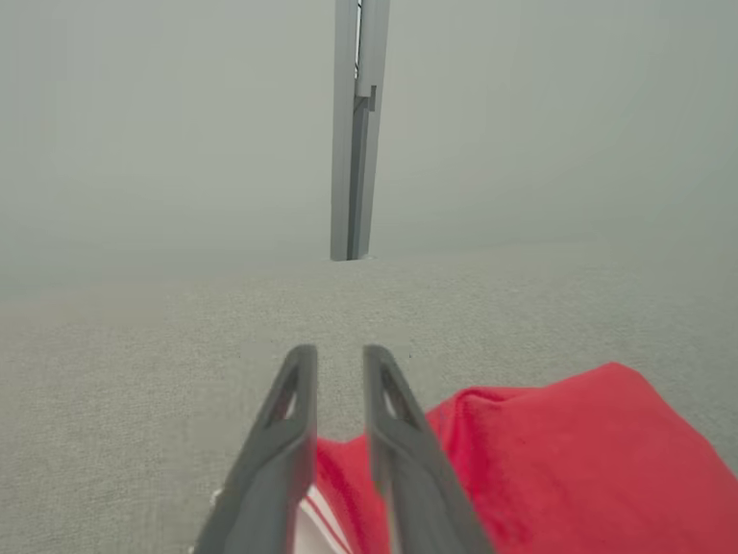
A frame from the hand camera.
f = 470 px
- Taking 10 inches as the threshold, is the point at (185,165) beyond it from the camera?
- Yes.
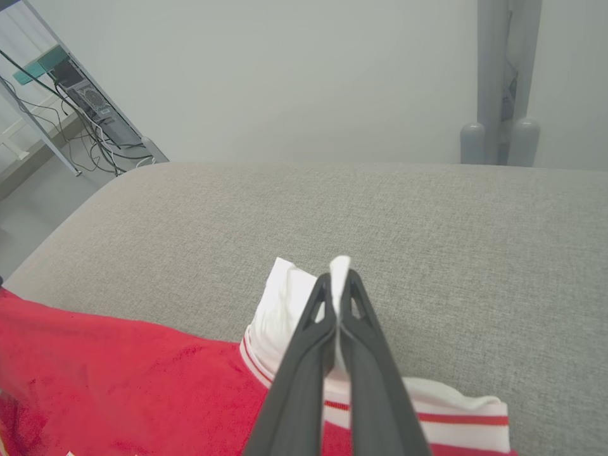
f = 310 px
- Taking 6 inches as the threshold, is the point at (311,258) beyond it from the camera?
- Yes.
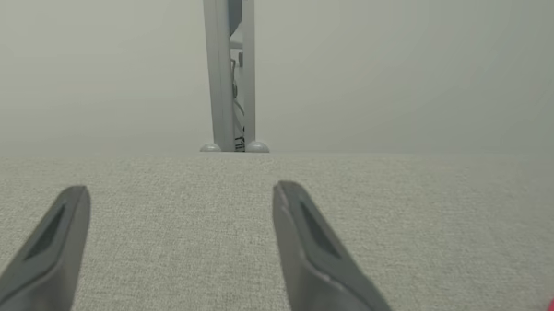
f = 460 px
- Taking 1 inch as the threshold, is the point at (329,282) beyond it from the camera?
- Yes.
